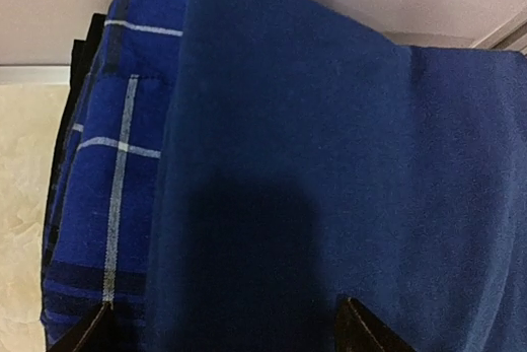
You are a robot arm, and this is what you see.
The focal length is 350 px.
Gripper fingertips to the navy garment at 339,162, straight line: more than 3 cm?
Answer:
yes
Which sideways move, left or right, lines the gripper up with the blue plaid garment at 97,223?
Answer:
left
With the navy garment at 339,162 as the fixed target, is the blue plaid garment at 97,223 moved down or up in the image?
Answer:
up
